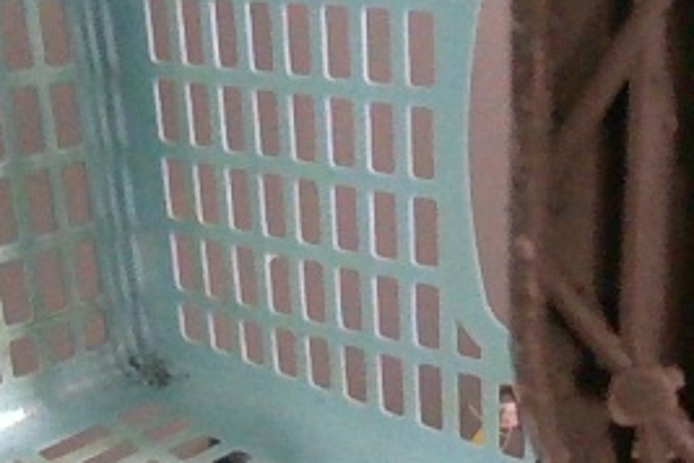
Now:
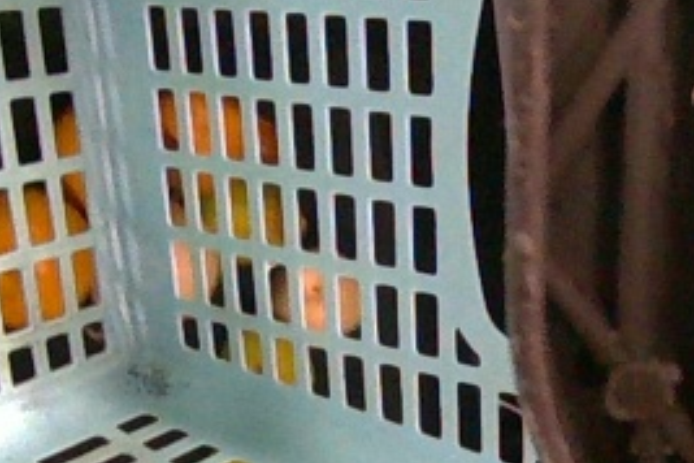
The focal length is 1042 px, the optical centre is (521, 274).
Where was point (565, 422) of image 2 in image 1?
moved
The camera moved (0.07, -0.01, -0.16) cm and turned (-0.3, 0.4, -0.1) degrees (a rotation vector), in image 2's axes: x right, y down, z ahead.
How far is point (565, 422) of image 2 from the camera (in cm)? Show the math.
In image 1: it moved, so can't triangulate
Depth ≈ 6.9 cm
